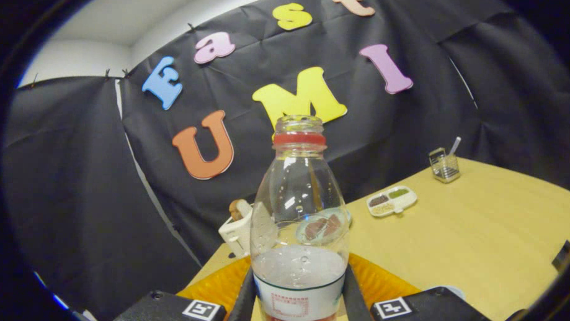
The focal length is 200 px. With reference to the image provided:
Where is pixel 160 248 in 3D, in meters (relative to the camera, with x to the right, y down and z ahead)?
(-0.628, 0.478, 0.775)

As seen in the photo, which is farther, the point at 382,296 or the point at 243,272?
the point at 243,272

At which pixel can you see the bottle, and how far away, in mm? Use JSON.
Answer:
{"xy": [300, 243], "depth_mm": 90}

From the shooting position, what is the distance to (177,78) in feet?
2.965

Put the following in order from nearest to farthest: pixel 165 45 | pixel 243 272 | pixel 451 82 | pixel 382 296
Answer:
pixel 382 296, pixel 243 272, pixel 451 82, pixel 165 45

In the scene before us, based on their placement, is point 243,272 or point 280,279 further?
point 243,272

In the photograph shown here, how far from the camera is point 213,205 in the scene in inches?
35.06

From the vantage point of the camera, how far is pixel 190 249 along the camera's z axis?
35.92 inches

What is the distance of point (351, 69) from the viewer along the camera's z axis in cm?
79.3

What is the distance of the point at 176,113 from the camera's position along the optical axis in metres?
0.908

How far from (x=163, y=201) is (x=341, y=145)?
945 millimetres

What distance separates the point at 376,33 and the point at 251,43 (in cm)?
62.5

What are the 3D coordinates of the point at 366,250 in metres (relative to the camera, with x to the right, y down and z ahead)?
(0.194, 0.244, 0.412)

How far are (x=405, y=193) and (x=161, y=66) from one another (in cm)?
141.0

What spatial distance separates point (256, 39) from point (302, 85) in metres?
0.396

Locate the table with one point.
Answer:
(484, 243)

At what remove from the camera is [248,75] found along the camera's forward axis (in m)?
0.858

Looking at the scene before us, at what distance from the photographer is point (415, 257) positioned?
0.300 m

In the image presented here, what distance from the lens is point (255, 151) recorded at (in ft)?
2.807
